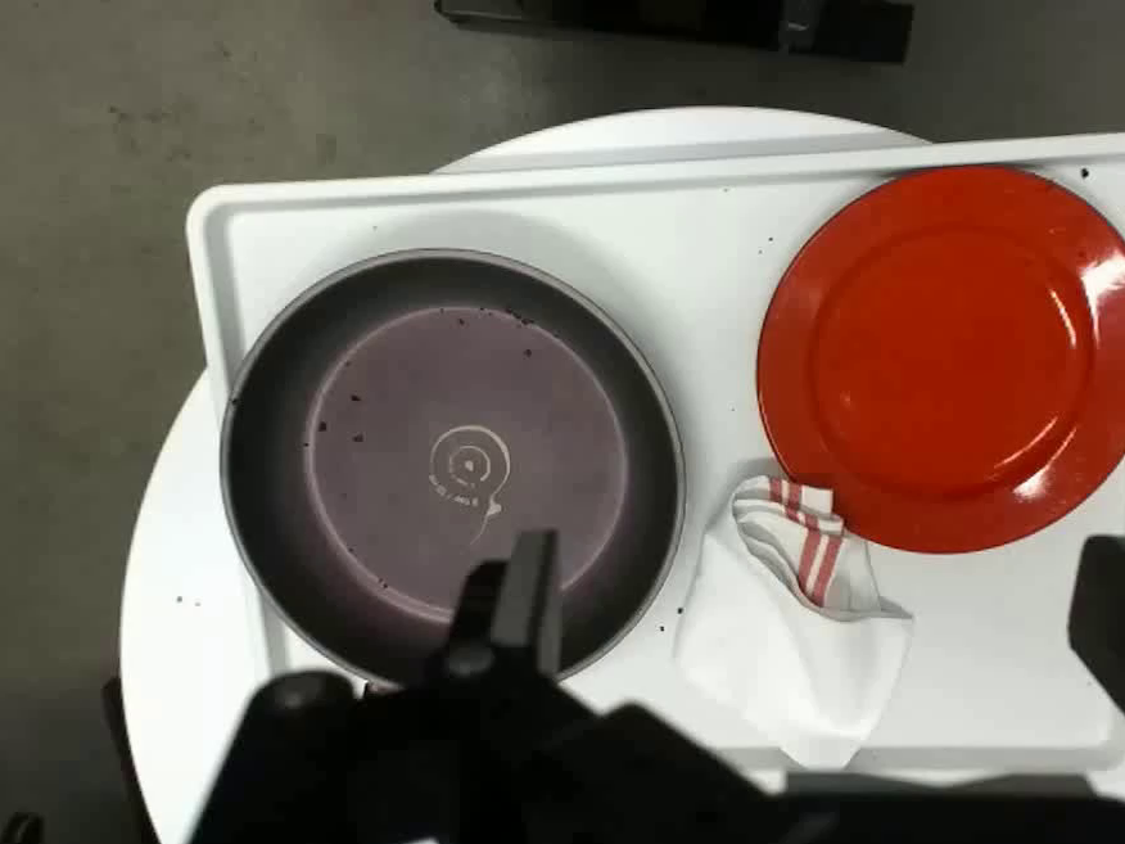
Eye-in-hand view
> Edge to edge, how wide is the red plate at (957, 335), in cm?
25.7 centimeters
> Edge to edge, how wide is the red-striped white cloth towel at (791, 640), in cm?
17.0 centimeters
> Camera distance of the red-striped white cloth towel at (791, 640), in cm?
69.1 centimeters
